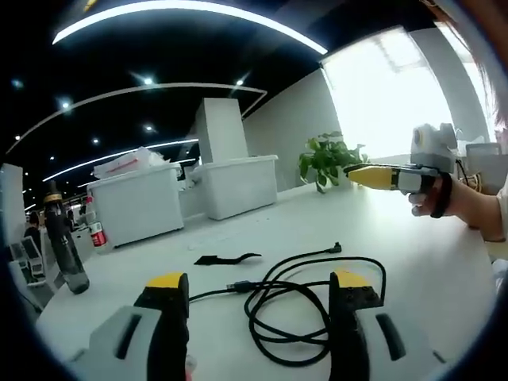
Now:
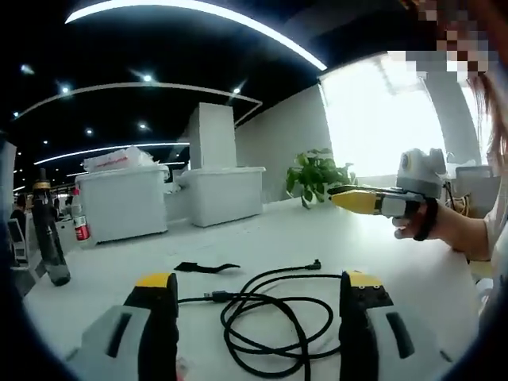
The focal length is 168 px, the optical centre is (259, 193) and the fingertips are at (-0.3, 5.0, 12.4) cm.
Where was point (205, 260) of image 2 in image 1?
[225, 252]
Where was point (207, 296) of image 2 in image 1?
[230, 287]
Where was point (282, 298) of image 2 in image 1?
[305, 284]
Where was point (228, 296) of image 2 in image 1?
[250, 285]
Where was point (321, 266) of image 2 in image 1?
[342, 249]
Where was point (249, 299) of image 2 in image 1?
[272, 287]
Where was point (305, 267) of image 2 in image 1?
[325, 250]
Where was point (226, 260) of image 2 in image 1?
[246, 250]
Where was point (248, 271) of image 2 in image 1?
[269, 258]
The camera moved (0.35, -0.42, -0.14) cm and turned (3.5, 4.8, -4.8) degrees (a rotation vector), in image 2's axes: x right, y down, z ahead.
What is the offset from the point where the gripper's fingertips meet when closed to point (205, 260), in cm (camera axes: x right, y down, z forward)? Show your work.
In image 1: (225, 252)
Lens distortion: small
Without the rotation = (225, 252) rotated by (-3.5, -4.8, 4.8) degrees = (204, 261)
Disparity in x = 204 - 205 = -1 px, too small to triangulate
Depth by eye ≈ 32.1 cm
Right of the camera ≈ -11.3 cm
Down from the camera ≈ 14.1 cm
From the fingertips = (right, down, depth) - fingertips = (-11.3, 14.1, 32.1) - (-0.3, 5.0, 12.4) = (-11.0, 9.1, 19.7) cm
If I closed now, would that point be between the fingertips? no
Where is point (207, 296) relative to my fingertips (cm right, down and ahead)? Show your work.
In image 1: (230, 287)
Lens distortion: too large to triangulate
Depth by eye ≈ 18.3 cm
Right of the camera ≈ -6.8 cm
Down from the camera ≈ 13.5 cm
From the fingertips = (right, down, depth) - fingertips = (-6.8, 13.5, 18.3) - (-0.3, 5.0, 12.4) = (-6.5, 8.5, 5.9) cm
If I closed now, would that point be between the fingertips? no
